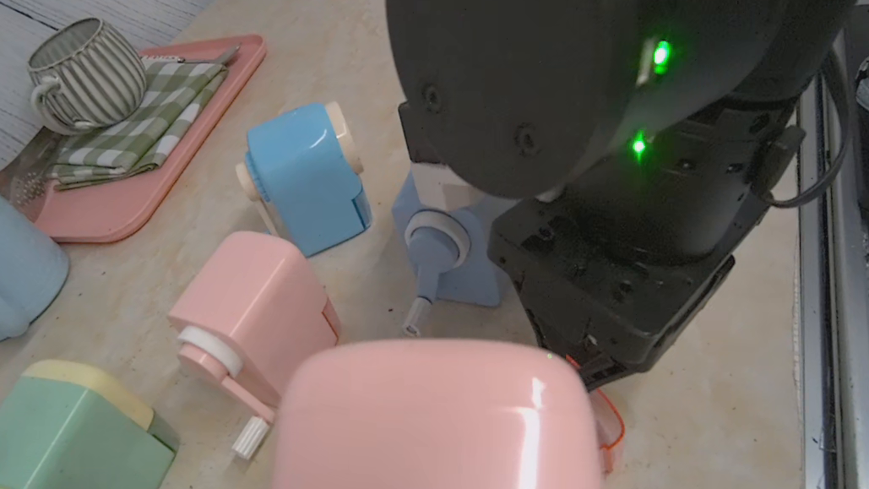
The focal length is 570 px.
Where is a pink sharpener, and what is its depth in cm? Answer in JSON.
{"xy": [254, 316], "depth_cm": 28.1}
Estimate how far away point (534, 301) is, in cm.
19.7
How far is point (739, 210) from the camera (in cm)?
19.6
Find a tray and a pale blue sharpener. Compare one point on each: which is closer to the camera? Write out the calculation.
Tray: pixel (102, 214), depth ≈ 49.0 cm
Pale blue sharpener: pixel (299, 171), depth ≈ 36.0 cm
Compare the depths: 36.0 < 49.0
Closer: pale blue sharpener
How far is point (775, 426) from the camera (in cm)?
25.9
